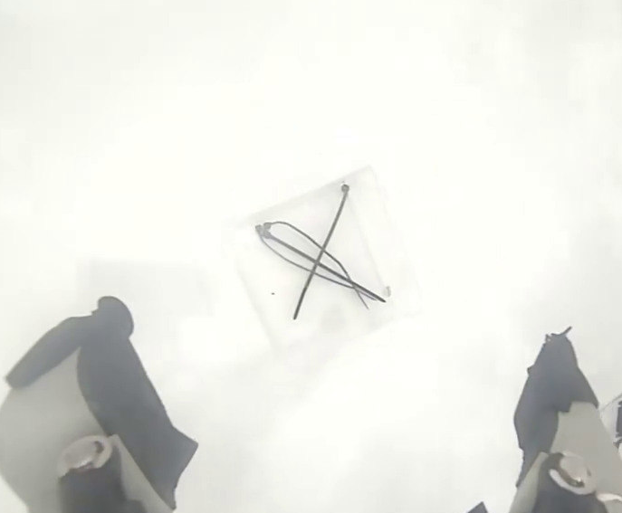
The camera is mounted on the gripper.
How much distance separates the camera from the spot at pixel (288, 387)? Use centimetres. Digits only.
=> 26.9
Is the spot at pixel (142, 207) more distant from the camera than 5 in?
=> Yes.
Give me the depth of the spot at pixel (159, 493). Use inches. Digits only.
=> 3.1
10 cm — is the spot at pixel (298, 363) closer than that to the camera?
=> No.
